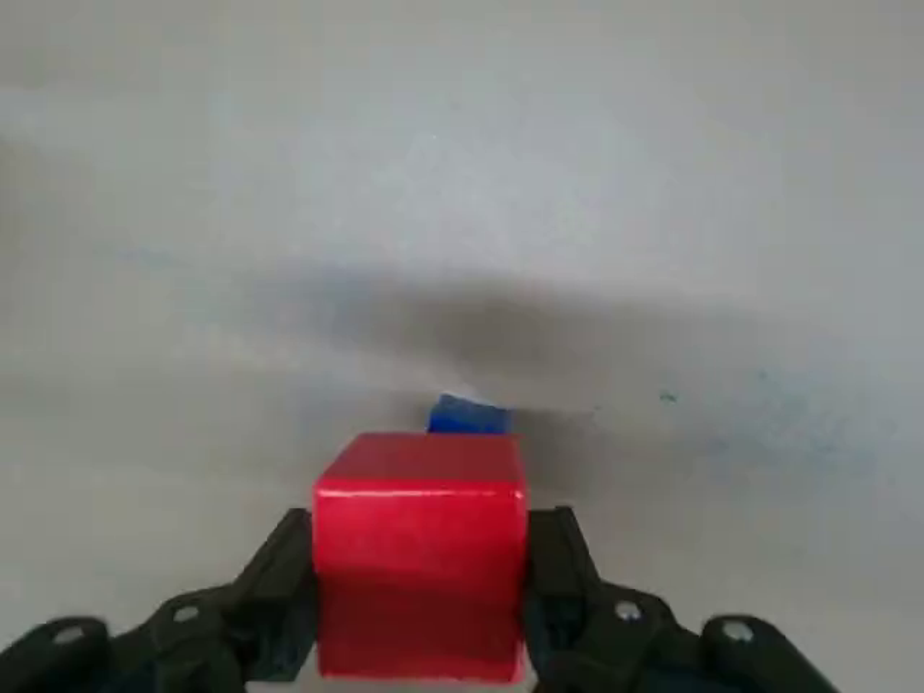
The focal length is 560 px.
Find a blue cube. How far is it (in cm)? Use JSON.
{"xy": [465, 416], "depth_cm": 23.1}
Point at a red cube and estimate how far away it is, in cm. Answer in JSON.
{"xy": [420, 555], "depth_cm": 11.9}
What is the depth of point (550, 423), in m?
0.246
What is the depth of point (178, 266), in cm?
24.4
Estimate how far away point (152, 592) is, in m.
0.268
